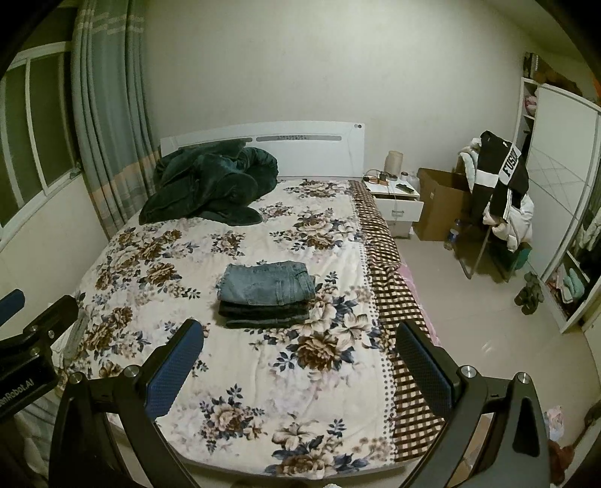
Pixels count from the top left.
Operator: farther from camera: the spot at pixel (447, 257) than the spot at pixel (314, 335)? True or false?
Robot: True
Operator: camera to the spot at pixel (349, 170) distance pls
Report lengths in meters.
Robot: 1.97 m
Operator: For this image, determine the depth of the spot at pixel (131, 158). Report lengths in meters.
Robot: 1.60 m
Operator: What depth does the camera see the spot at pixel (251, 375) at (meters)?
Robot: 0.67 m
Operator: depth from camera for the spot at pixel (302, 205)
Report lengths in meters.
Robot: 1.56 m
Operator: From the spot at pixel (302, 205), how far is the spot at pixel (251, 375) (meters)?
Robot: 1.15 m
